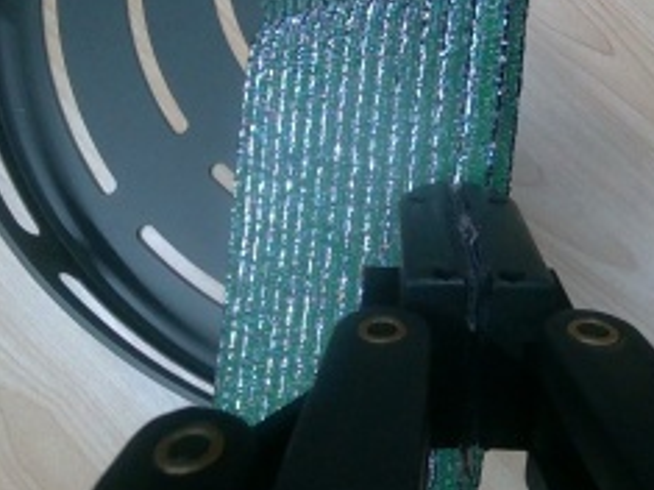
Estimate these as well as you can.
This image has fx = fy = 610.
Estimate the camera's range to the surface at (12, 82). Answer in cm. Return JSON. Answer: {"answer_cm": 28.5}
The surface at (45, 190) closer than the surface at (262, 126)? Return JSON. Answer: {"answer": false}
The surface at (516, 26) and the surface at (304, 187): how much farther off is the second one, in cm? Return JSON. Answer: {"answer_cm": 6.0}
